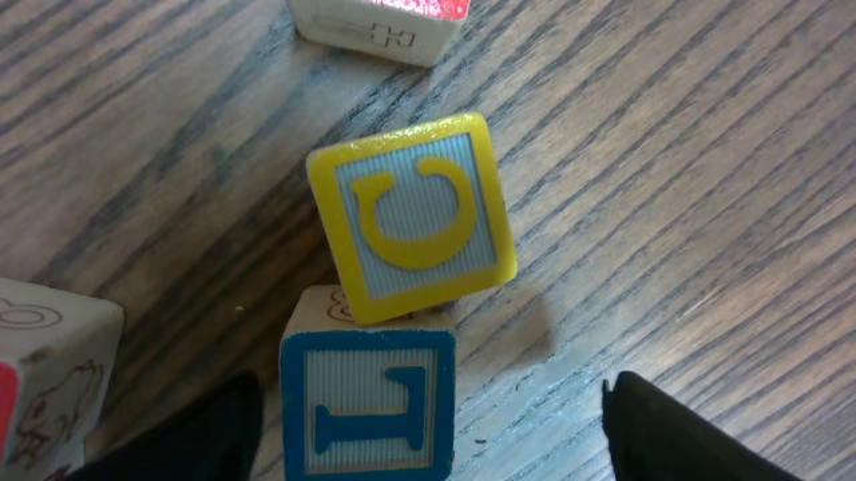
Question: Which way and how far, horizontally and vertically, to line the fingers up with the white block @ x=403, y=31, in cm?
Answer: 0.4 centimetres left; 7.2 centimetres up

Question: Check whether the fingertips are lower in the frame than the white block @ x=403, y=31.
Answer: yes

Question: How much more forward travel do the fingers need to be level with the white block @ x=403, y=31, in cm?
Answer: 1.3 centimetres

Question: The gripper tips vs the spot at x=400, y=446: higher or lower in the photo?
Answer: higher

